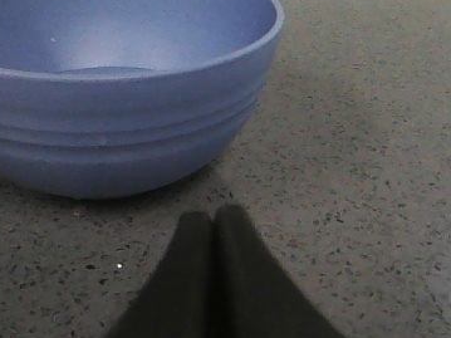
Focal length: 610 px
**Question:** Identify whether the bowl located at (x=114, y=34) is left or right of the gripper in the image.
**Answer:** left

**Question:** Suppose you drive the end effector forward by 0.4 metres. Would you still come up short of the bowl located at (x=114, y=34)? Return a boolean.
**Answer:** false

